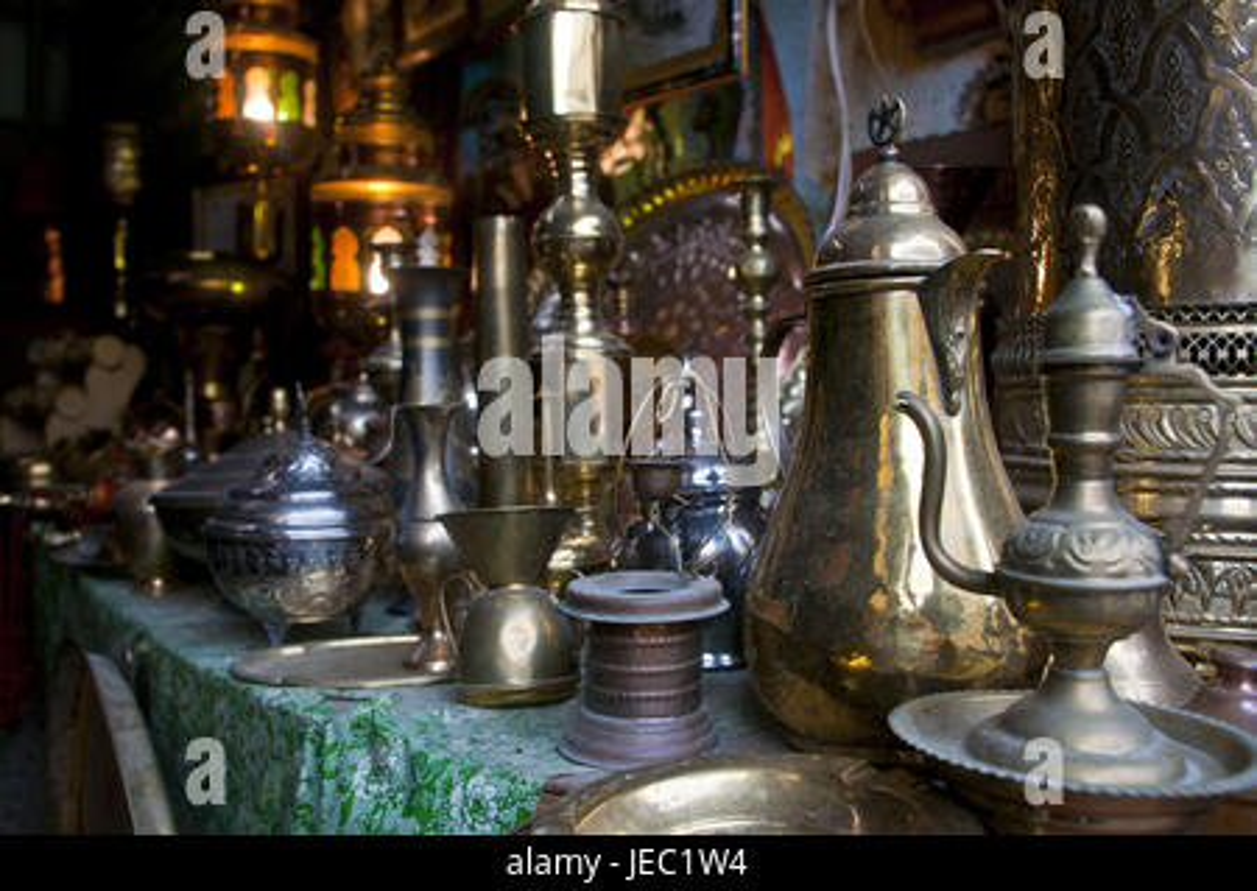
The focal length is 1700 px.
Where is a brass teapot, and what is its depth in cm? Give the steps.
Location: (870, 487)
Opposite edges: (864, 744), (898, 101)
Size in pixels = √((898 − 864)² + (744 − 101)²) = 644 px
Real size ≈ 34.0 cm
Distance = focal length × real size / size in pixels = 1700 × 34.0 / 644 = 89.8 cm
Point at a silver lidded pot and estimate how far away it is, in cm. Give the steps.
Location: (300, 537)
Opposite edges: (244, 610), (356, 465)
Size in pixels = √((356 − 244)² + (610 − 465)²) = 183 px
Real size ≈ 13.1 cm
Distance = focal length × real size / size in pixels = 1700 × 13.1 / 183 = 121.7 cm
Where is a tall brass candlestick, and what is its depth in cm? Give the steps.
Location: (755, 286)
Opposite edges: (755, 437), (758, 177)
Size in pixels = √((758 − 755)² + (437 − 177)²) = 260 px
Real size ≈ 19.5 cm
Distance = focal length × real size / size in pixels = 1700 × 19.5 / 260 = 127.5 cm
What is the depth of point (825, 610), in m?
0.889
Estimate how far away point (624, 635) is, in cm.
92.4
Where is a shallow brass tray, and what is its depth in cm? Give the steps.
Location: (761, 800)
Opposite edges: (526, 828), (967, 811)
Size in pixels = √((967 − 526)² + (828 − 811)²) = 441 px
Real size ≈ 21.4 cm
Distance = focal length × real size / size in pixels = 1700 × 21.4 / 441 = 82.5 cm
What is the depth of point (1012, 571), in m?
0.787
